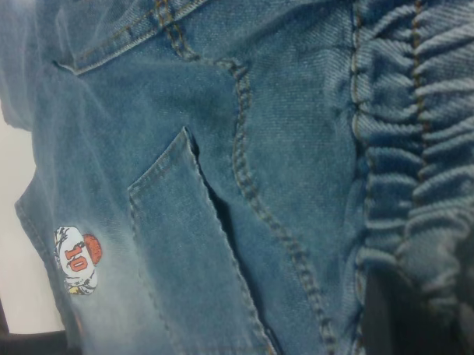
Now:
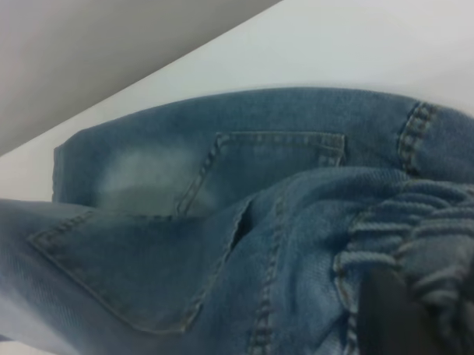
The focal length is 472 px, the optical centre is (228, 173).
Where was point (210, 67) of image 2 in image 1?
out of view
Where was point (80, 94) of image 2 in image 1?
out of view
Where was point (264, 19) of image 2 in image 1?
out of view
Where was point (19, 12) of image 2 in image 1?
out of view
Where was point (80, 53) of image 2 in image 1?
out of view
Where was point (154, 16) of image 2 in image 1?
out of view
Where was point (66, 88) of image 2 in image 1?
out of view
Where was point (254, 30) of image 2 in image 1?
out of view
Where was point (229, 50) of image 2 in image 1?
out of view
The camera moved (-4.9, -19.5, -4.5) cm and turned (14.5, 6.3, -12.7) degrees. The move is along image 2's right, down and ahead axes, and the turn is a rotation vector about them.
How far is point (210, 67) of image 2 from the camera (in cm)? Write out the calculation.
Match in image 1: out of view, so can't triangulate
Depth by eye: about 40.1 cm
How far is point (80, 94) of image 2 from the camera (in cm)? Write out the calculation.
Match in image 1: out of view, so can't triangulate
Depth by eye: about 64.2 cm
